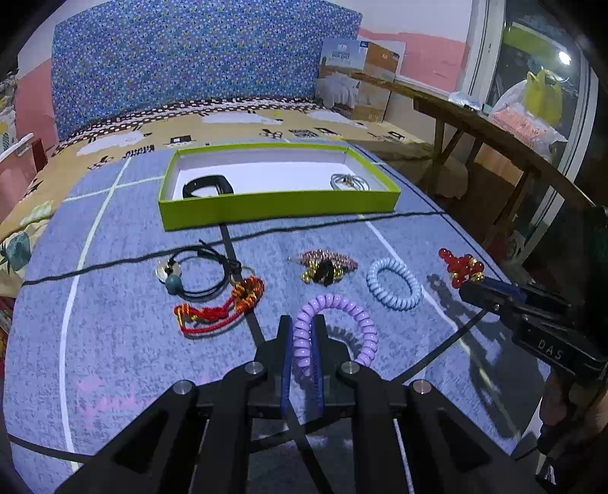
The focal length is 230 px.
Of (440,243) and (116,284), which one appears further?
(440,243)

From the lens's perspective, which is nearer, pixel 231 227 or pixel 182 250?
pixel 182 250

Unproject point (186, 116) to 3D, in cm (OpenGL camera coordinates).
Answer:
(-51.4, 65.3, -81.6)

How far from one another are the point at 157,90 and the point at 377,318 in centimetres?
145.0

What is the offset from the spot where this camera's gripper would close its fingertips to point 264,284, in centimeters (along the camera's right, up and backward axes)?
(-2.7, 1.7, -4.6)

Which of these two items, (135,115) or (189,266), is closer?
(189,266)

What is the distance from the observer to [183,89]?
0.918 meters

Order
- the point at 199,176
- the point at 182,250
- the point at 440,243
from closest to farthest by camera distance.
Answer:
the point at 182,250 → the point at 440,243 → the point at 199,176

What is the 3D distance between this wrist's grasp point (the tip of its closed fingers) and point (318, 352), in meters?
0.042

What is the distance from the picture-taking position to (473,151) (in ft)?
2.959

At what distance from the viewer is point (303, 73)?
1.156m

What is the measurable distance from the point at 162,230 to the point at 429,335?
260 millimetres

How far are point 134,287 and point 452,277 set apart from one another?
10.40 inches

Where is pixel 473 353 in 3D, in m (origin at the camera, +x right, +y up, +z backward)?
(0.151, -0.080, -0.151)

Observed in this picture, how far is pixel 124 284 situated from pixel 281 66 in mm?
1529

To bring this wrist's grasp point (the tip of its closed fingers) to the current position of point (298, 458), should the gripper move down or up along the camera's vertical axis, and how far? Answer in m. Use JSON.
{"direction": "down", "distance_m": 0.070}

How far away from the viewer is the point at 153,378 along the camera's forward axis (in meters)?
0.110

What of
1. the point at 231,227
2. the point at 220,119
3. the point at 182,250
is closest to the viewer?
the point at 182,250

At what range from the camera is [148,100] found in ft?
2.790

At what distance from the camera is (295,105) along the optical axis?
1189 mm

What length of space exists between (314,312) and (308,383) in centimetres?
4.4

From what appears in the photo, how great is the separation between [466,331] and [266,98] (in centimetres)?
149.1

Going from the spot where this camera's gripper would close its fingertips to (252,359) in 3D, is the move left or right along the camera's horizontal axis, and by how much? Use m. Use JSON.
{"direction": "left", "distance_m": 0.029}

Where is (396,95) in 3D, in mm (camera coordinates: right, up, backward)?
(607, 1057, -1119)

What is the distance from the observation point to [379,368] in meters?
0.139

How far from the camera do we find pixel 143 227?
0.200 meters

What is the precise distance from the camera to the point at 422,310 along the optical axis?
0.180m
